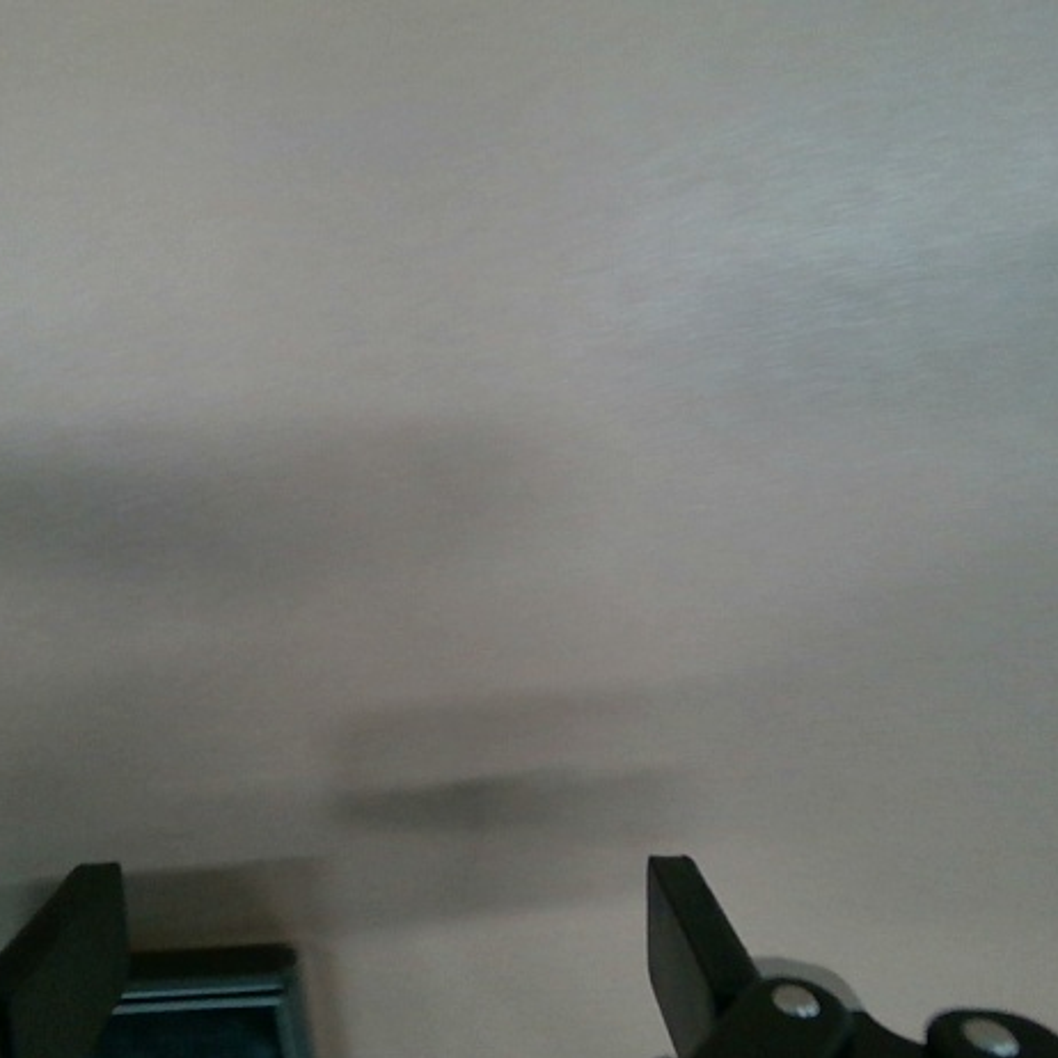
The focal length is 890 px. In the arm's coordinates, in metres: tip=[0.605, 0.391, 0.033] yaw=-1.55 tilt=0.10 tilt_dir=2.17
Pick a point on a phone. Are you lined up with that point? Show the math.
Phone: pixel (200, 1033)
Spot straight below the gripper: (407, 797)
Gap right in the picture ≈ -0.046 m
Gap up in the picture ≈ -0.052 m
Picture right, in the arm's axes = (cos(yaw), sin(yaw)) = (cos(-1.55), sin(-1.55)) = (0.021, -1.000)
Picture up, in the arm's axes = (-sin(yaw), cos(yaw)) = (1.000, 0.021)
Move = gap right · picture right + gap up · picture up = -0.046 · (0.021, -1.000) + (-0.052) · (1.000, 0.021) = (-0.053, 0.045) m
Target = tip + move = (0.605, 0.391) + (-0.053, 0.045) = (0.552, 0.436) m
Length of the move = √((-0.053)² + 0.045²) = 0.070 m
Lined up (within 0.02 m)? 0.070 ≥ 0.02, so no
